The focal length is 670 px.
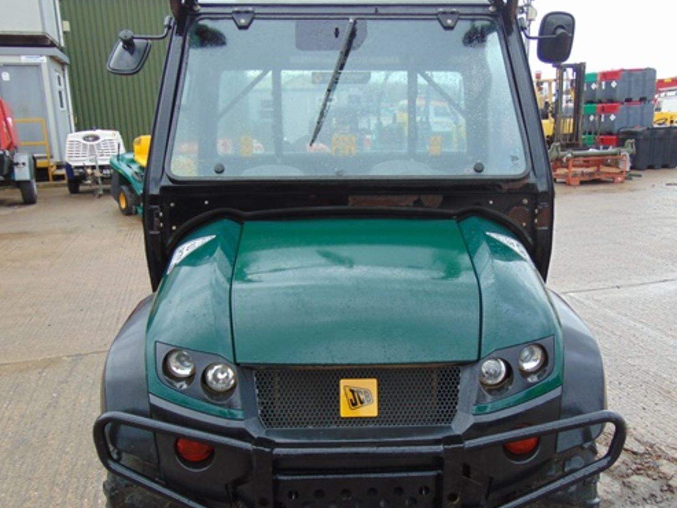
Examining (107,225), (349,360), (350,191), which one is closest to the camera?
(349,360)

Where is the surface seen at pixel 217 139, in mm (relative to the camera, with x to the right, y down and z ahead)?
(-531, -501, 2958)

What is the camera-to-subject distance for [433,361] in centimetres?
202

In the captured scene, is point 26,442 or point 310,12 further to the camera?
point 26,442

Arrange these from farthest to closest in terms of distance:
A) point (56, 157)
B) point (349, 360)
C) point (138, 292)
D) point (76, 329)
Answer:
point (56, 157) → point (138, 292) → point (76, 329) → point (349, 360)

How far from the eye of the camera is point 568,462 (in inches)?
84.9

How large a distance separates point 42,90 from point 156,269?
48.0 ft

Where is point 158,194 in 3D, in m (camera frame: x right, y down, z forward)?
(-0.76, -0.25, 2.86)

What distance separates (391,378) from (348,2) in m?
1.85

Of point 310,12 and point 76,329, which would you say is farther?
point 76,329

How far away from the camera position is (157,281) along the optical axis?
3059mm

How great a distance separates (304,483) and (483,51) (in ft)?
6.74

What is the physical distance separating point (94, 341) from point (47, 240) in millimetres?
4887

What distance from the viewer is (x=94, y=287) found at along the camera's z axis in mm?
6783

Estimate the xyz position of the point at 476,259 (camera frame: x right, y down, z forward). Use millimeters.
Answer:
(500, 20, 2407)

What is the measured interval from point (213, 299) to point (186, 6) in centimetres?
152

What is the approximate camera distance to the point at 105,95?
63.1 feet

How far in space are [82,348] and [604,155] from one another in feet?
46.3

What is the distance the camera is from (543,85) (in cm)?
2078

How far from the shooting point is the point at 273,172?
288 centimetres

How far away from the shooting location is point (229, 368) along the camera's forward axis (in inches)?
80.2

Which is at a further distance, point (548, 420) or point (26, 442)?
point (26, 442)

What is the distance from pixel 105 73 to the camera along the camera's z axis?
19.2 metres
